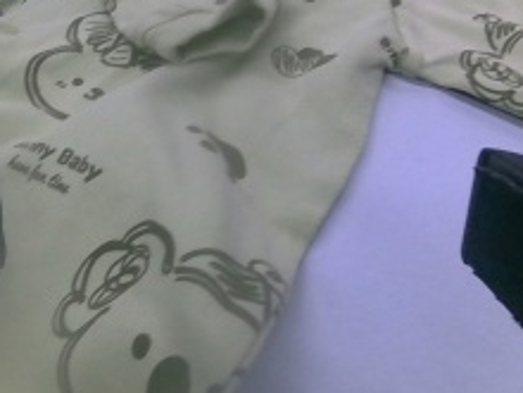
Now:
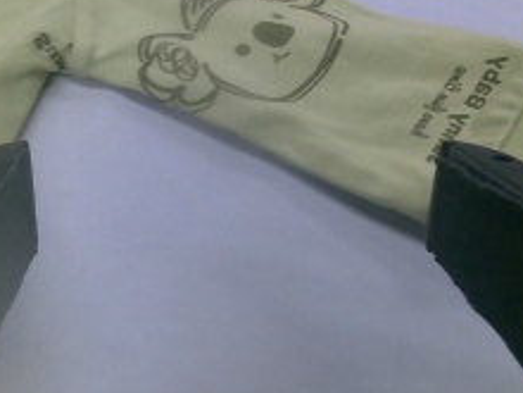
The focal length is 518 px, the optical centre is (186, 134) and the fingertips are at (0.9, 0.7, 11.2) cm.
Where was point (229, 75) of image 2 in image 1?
out of view
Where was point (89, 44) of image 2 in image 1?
[418, 50]
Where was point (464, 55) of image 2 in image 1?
out of view
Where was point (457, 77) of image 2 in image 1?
out of view
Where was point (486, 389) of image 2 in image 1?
out of view
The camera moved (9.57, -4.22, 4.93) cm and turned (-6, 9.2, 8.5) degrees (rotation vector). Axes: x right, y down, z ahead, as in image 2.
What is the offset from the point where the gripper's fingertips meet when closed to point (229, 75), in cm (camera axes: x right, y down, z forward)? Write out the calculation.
In image 1: out of view, so can't triangulate
Estimated depth ≈ 18.4 cm
Right of the camera = (x - centre x) * depth / focal length = (229 - 186) * 18.4 / 518 = 1.5 cm
Down from the camera = (y - centre y) * depth / focal length = (75 - 134) * 18.4 / 518 = -2.1 cm
From the fingertips = (right, down, depth) - fingertips = (1.5, -2.1, 18.4) - (0.9, 0.7, 11.2) = (0.6, -2.8, 7.2) cm
Would the fingertips close on that exact spot? no
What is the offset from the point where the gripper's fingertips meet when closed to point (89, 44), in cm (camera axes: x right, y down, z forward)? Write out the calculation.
In image 1: (418, 50)
Lens distortion: small
Corrected for the turn = (418, 50) rotated by (6, -9.2, -8.5) degrees = (311, -27)
Parallax in x = 311 - 89 = 222 px
Pixels from centre = 311 - 186 = 125 px
Depth = (focal length * move right - pixels from centre * move ahead) / parallax = (518 * 9.57 - 125 * 4.93) / 222 = (4957.26 - 616.25) / 222 = 4341.01 / 222 = 19.6 cm
Right of the camera = (x - centre x) * depth / focal length = (89 - 186) * 19.6 / 518 = -3.7 cm
Down from the camera = (y - centre y) * depth / focal length = (44 - 134) * 19.6 / 518 = -3.4 cm
From the fingertips = (right, down, depth) - fingertips = (-3.7, -3.4, 19.6) - (0.9, 0.7, 11.2) = (-4.6, -4.1, 8.4) cm
Would the fingertips close on that exact spot? no
